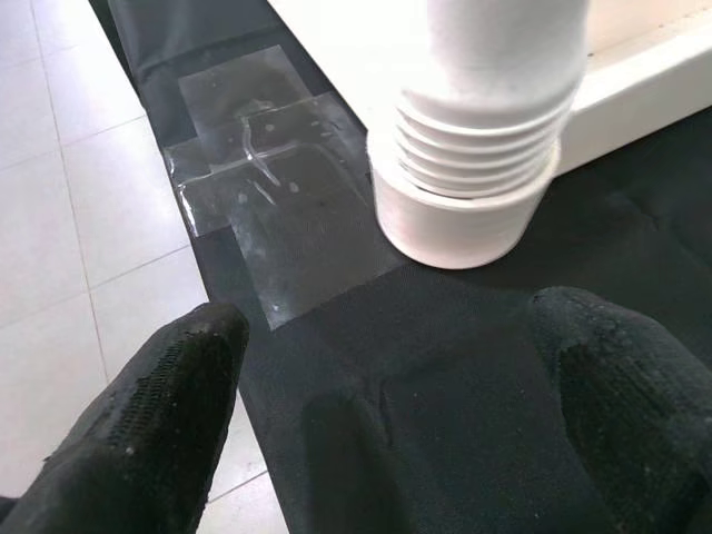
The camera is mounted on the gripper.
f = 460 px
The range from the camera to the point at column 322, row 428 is 14.5 centimeters.
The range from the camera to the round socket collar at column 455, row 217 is 13.7 centimeters.
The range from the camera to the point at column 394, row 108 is 11.8 centimeters.
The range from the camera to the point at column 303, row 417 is 14.7 centimeters.
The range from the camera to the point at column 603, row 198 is 18.3 centimeters.
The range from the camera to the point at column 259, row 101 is 23.3 centimeters.
